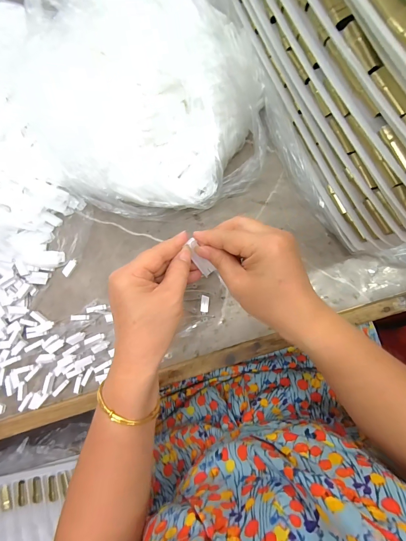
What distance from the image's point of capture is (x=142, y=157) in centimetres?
35.7

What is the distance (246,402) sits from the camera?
0.376 meters

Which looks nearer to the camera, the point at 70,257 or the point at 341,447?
the point at 341,447

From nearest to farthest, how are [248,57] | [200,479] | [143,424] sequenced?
[143,424] → [200,479] → [248,57]

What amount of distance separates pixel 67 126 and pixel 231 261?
0.926ft

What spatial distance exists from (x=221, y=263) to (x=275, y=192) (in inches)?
7.29

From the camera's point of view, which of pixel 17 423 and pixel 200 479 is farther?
pixel 17 423

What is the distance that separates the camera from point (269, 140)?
1.311 ft

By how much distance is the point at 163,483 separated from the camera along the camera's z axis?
0.377 meters

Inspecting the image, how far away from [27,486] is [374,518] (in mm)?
616

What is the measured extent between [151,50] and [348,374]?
0.391 m

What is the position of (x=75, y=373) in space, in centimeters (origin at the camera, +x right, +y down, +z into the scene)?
(-16.3, 13.2, 37.0)

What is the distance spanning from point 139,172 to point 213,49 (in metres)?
0.153

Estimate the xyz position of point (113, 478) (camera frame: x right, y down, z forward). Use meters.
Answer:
(-0.076, 0.176, 0.246)

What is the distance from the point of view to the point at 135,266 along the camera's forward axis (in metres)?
0.241

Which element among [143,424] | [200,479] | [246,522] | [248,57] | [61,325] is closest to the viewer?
[246,522]

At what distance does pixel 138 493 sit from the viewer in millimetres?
259

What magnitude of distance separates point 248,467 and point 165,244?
0.725 feet

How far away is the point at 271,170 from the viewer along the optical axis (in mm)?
401

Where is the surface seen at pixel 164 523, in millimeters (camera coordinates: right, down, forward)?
(-33, 214, 246)

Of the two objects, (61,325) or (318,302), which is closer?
(318,302)

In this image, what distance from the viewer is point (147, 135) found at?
0.350m

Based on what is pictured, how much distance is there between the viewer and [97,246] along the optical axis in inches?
16.09
